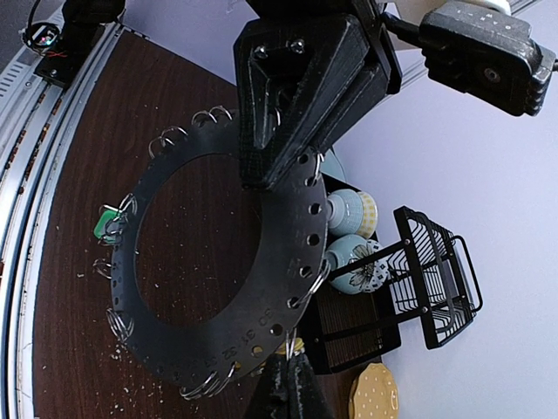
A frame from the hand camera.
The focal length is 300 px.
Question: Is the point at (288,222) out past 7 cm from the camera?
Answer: Yep

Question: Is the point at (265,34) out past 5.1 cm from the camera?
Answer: Yep

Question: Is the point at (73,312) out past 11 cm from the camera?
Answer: Yep

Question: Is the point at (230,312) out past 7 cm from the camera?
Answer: Yep

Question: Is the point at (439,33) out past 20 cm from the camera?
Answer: Nope

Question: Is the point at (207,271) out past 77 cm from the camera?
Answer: Nope

